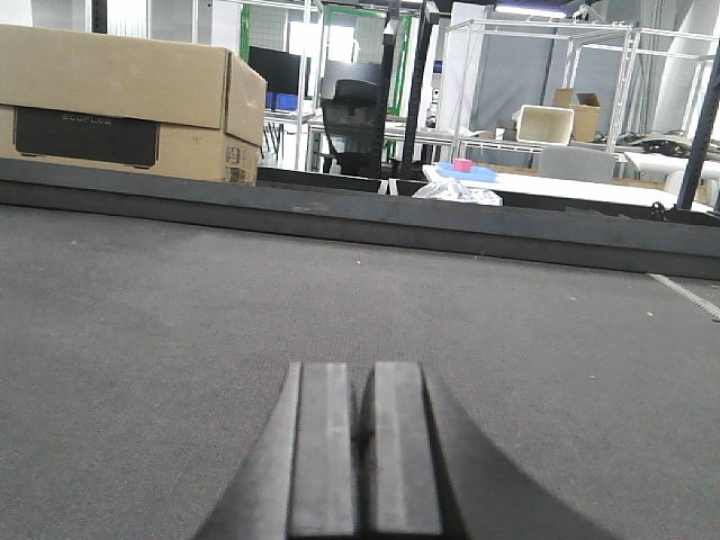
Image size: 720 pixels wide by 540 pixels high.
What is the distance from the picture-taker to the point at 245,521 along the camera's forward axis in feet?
0.243

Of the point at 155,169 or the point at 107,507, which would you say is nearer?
the point at 107,507

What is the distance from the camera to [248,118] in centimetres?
109.7

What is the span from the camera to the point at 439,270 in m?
0.801

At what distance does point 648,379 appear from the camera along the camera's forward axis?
1.749ft

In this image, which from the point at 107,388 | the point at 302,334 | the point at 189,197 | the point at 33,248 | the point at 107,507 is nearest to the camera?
the point at 107,507

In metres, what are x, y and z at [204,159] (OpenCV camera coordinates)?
(-0.270, -0.162, 0.972)

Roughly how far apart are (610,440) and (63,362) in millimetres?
432

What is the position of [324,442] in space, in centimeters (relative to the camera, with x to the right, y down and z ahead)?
(-0.6, 3.1, 8.9)

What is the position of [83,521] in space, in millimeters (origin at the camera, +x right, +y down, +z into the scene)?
(-144, 142, 293)

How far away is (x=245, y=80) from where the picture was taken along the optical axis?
1059 mm

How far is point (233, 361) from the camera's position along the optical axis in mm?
480

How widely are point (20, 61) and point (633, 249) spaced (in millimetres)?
1090

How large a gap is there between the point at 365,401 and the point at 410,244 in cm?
84.7

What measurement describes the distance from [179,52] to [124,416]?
0.724 m

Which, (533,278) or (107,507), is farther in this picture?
(533,278)

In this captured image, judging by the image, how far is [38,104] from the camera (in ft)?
3.124

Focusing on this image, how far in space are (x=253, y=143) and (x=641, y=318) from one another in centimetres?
80.0

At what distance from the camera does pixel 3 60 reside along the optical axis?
93.9cm

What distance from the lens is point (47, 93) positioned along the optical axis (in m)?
0.949

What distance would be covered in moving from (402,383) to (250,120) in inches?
42.34

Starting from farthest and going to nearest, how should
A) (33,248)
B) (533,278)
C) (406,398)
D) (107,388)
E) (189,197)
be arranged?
(189,197), (533,278), (33,248), (107,388), (406,398)
